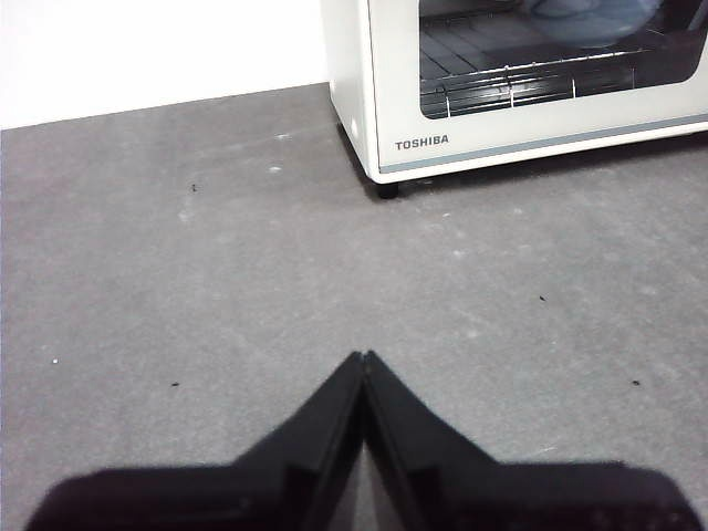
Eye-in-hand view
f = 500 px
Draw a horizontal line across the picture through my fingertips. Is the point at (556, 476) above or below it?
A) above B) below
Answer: B) below
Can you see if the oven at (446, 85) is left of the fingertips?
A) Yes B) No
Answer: B) No
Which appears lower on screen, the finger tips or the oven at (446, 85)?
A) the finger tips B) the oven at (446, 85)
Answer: A) the finger tips
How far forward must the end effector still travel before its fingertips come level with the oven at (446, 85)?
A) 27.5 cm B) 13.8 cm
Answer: A) 27.5 cm
